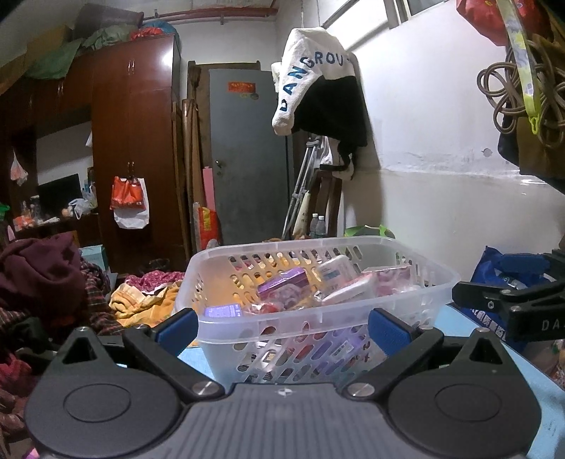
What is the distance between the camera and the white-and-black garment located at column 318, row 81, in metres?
approximately 1.025 metres
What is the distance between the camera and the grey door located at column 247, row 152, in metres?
approximately 2.451 metres
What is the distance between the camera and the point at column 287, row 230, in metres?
approximately 1.914 metres
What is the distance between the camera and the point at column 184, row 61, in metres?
approximately 2.156 metres
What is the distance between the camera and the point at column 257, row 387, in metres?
approximately 0.062 metres
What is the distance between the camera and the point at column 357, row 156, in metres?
approximately 1.329 metres
